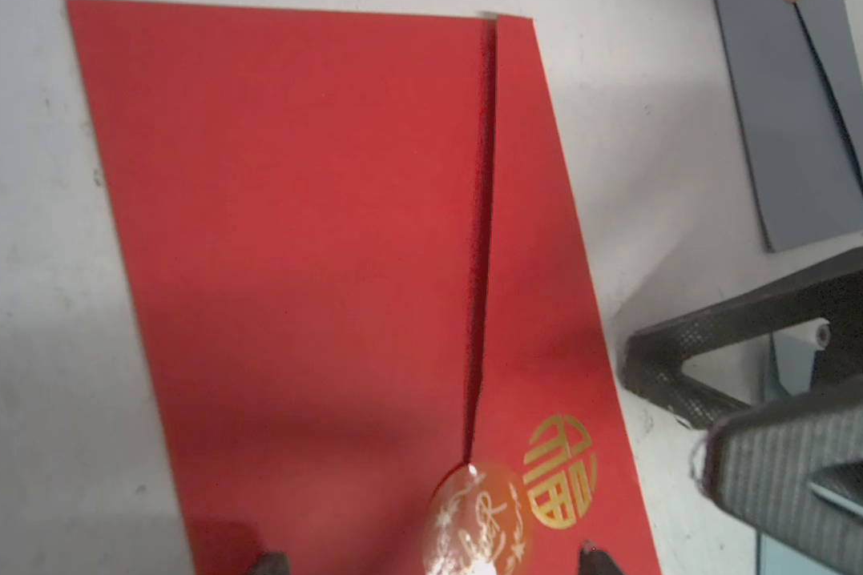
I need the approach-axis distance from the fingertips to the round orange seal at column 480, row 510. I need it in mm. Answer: 26 mm
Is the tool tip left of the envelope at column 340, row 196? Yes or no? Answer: no
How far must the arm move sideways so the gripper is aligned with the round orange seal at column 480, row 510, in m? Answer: right: 0.017 m
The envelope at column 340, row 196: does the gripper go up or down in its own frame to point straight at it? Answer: up
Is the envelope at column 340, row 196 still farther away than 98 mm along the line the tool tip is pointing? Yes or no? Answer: no
